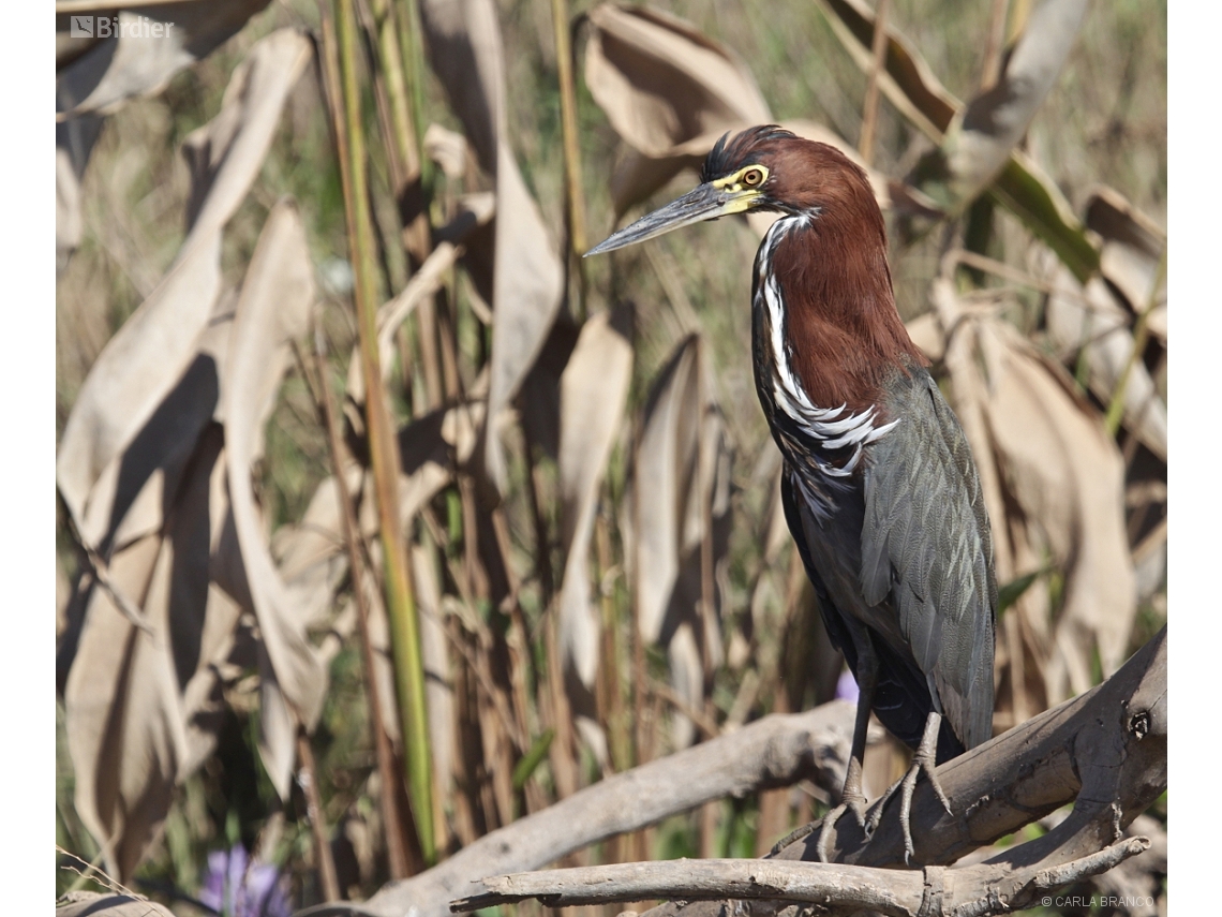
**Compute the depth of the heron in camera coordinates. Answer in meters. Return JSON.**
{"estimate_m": 1.16}

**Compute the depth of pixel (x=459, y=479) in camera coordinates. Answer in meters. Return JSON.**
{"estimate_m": 1.44}

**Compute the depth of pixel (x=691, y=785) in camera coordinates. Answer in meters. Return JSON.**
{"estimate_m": 1.30}

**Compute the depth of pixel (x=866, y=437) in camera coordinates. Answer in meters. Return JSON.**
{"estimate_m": 1.16}

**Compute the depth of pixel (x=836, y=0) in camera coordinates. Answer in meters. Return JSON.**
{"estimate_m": 1.46}

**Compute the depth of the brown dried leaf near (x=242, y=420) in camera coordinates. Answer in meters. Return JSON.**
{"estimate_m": 1.32}

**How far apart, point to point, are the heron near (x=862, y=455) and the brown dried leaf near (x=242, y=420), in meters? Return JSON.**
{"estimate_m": 0.46}

